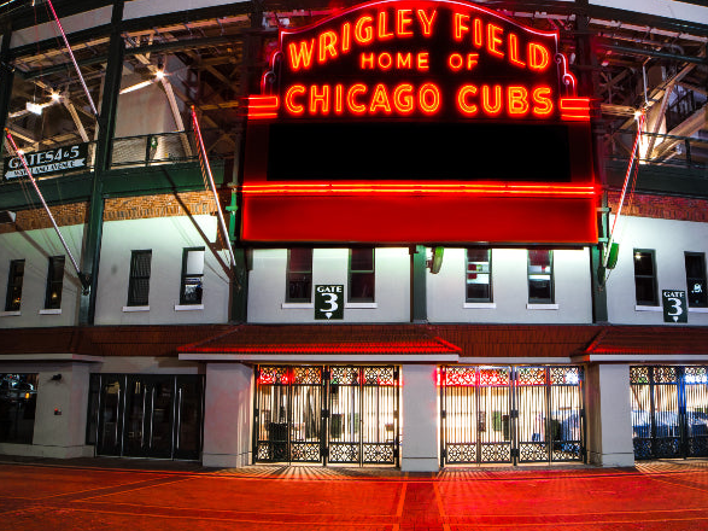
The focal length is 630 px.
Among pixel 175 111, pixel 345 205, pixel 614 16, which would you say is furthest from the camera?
pixel 175 111

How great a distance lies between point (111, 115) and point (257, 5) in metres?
6.81

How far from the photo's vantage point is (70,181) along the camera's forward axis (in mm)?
24587

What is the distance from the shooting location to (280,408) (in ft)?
68.2

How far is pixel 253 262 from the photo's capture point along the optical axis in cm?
2146

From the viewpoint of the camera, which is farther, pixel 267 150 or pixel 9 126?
pixel 9 126

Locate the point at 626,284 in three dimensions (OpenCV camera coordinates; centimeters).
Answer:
(914, 63, 2041)

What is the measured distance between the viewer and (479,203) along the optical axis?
17.6 m

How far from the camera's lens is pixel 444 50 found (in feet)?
60.8

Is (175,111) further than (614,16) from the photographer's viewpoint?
Yes

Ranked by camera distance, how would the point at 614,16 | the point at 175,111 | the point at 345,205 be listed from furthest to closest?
the point at 175,111 → the point at 614,16 → the point at 345,205

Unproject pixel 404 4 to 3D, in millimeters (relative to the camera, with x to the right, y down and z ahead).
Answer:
(1580, -8076, 19053)

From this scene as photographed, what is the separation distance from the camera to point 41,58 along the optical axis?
27.2 metres

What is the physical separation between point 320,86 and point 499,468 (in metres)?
12.5

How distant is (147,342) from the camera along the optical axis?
873 inches

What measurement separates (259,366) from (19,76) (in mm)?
17343

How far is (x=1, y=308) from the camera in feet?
83.4

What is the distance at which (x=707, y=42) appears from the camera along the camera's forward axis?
22.7 meters

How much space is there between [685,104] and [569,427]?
18.0m

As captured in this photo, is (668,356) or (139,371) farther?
(139,371)

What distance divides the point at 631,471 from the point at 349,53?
14791mm

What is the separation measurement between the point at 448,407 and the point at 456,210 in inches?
251

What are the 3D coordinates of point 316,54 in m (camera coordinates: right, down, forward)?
(-1.09, -6.35, 18.95)
